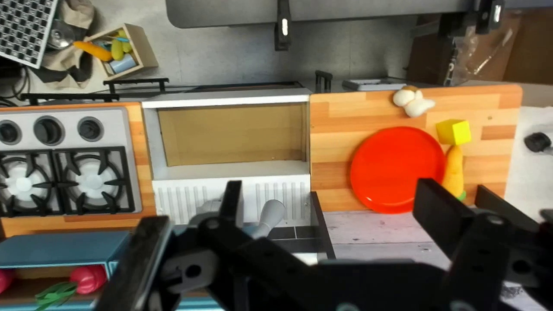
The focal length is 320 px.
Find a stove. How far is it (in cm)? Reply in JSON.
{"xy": [68, 167], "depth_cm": 61.4}
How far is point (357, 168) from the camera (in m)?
0.620
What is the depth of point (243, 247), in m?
0.093
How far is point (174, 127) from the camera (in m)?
0.711
